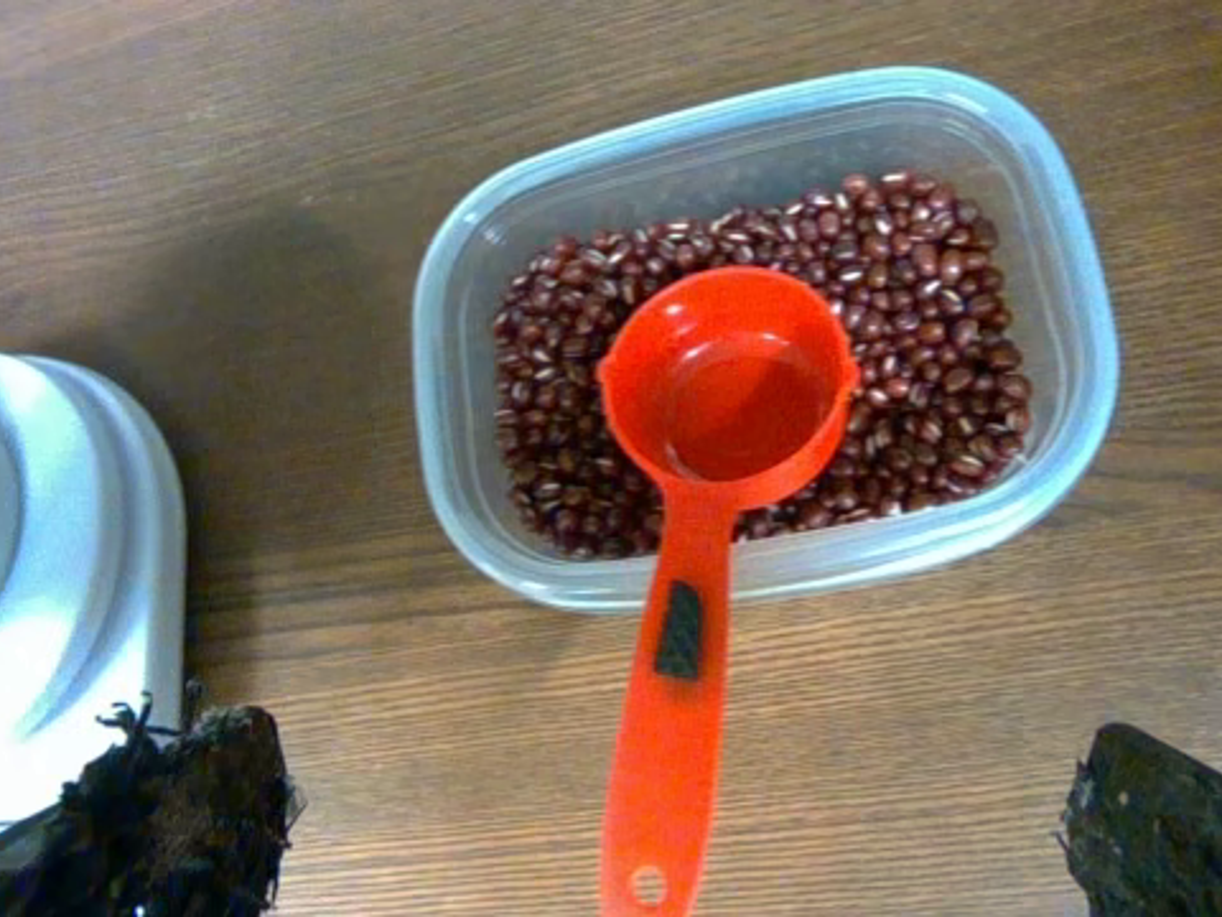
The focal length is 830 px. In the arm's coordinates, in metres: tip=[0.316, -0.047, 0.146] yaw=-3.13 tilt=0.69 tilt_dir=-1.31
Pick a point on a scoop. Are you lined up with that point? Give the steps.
Scoop: pixel (729, 368)
Going straight down, the gripper lands at: (796, 699)
Gap right in the picture ≈ -0.011 m
Gap up in the picture ≈ 0.083 m
Picture right, in the arm's axes = (cos(yaw), sin(yaw)) = (cos(-3.13), sin(-3.13)) = (-1.000, -0.012)
Picture up, in the arm's axes = (-sin(yaw), cos(yaw)) = (0.012, -1.000)
Move = gap right × picture right + gap up × picture up = -0.011 × (-1.000, -0.012) + 0.083 × (0.012, -1.000) = (0.012, -0.083) m
Target = tip + move = (0.316, -0.047) + (0.012, -0.083) = (0.328, -0.130) m
Length of the move = √(0.012² + (-0.083)²) = 0.084 m
Lined up (within 0.02 m)? 0.084 ≥ 0.02, so no
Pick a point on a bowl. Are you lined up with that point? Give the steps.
Bowl: pixel (752, 149)
Going straight down, the gripper lands at: (796, 699)
Gap right in the picture ≈ -0.002 m
Gap up in the picture ≈ 0.137 m
Picture right, in the arm's axes = (cos(yaw), sin(yaw)) = (cos(-3.13), sin(-3.13)) = (-1.000, -0.012)
Picture up, in the arm's axes = (-sin(yaw), cos(yaw)) = (0.012, -1.000)
Move = gap right × picture right + gap up × picture up = -0.002 × (-1.000, -0.012) + 0.137 × (0.012, -1.000) = (0.004, -0.137) m
Target = tip + move = (0.316, -0.047) + (0.004, -0.137) = (0.320, -0.184) m
Length of the move = √(0.004² + (-0.137)²) = 0.137 m
Lined up (within 0.02 m)? 0.137 ≥ 0.02, so no
